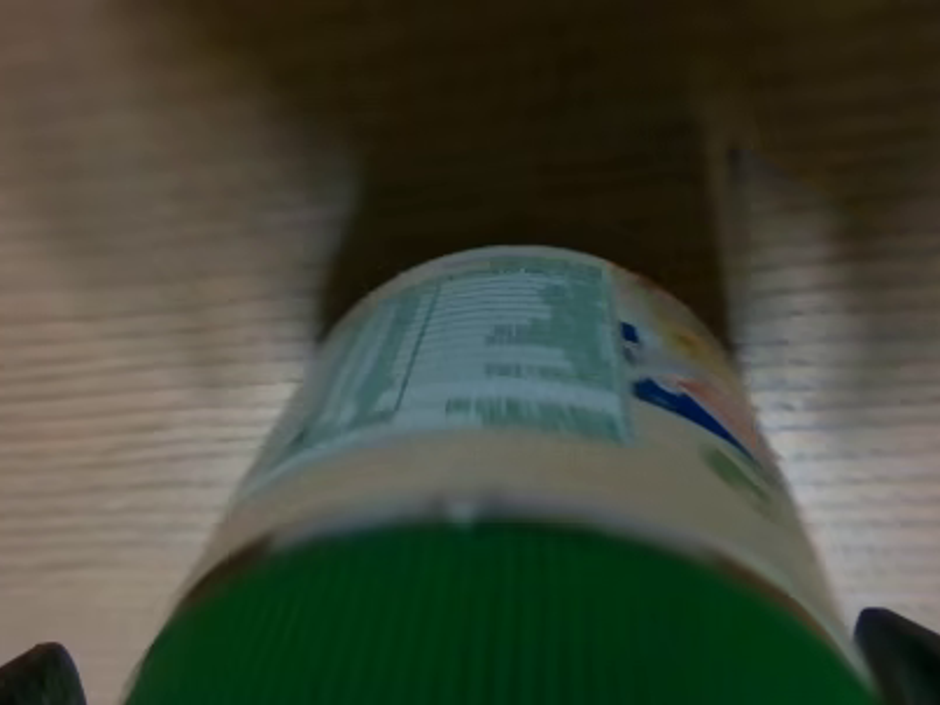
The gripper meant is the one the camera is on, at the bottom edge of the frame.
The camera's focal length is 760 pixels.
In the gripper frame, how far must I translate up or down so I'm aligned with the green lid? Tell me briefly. Approximately 3.8 centimetres up.
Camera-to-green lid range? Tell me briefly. 4.5 centimetres.
